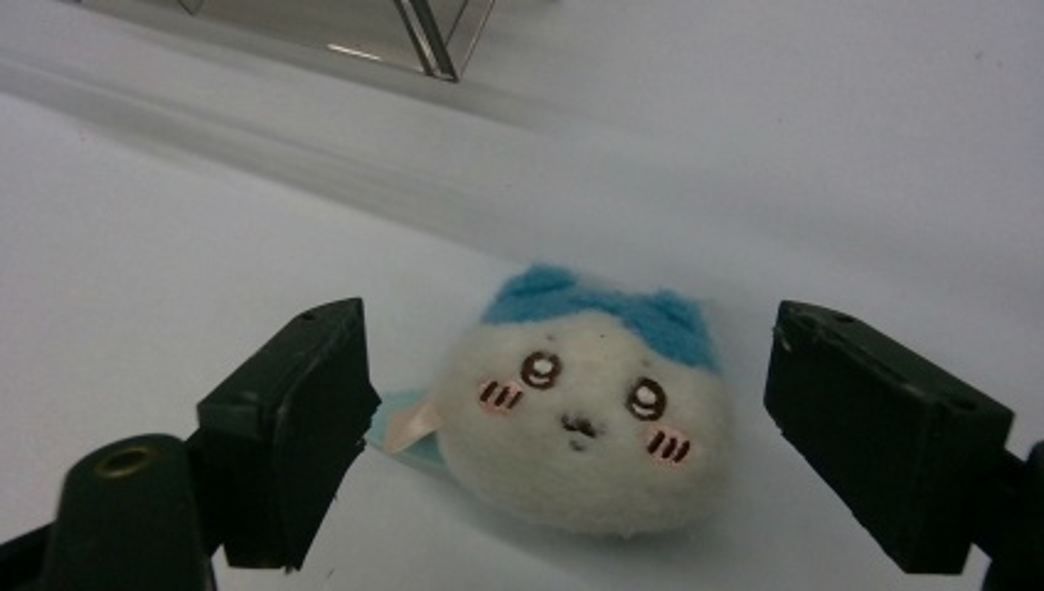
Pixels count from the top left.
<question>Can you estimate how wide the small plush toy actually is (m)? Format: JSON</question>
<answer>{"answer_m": 0.057}</answer>
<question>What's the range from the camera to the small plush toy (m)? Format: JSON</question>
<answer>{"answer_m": 0.101}</answer>
